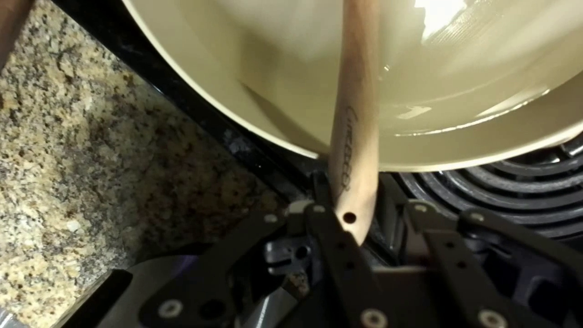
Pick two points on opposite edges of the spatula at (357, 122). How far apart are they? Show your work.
Actual size ≈ 2.0 cm
Edge pixels: (333, 121), (378, 123)
Apparent size = √((378 - 333)² + (123 - 121)²) = 45 px
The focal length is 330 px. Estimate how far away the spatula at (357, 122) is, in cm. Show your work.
Depth = focal length · actual size / apparent size = 330 · 2.0 / 45 = 14.7 cm
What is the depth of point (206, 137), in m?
0.301
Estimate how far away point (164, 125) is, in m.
0.302
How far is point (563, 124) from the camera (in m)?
0.163
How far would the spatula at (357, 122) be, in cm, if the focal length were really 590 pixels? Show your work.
Depth = focal length · actual size / apparent size = 590 · 2.0 / 45 = 26.2 cm
